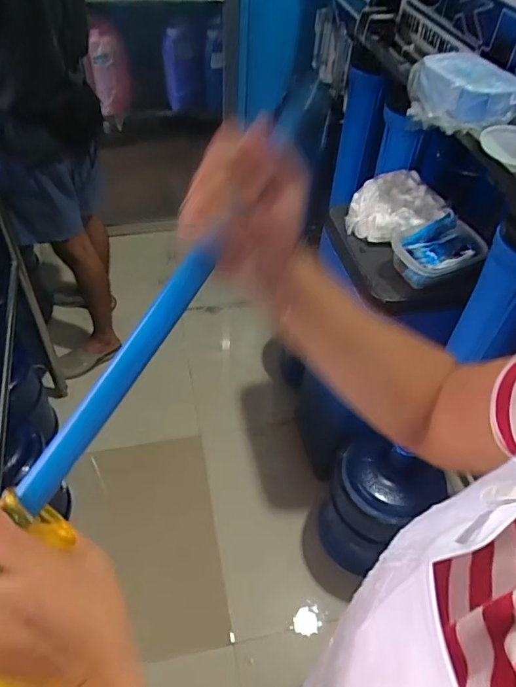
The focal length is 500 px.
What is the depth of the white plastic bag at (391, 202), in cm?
106.9
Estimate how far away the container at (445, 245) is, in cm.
96.2
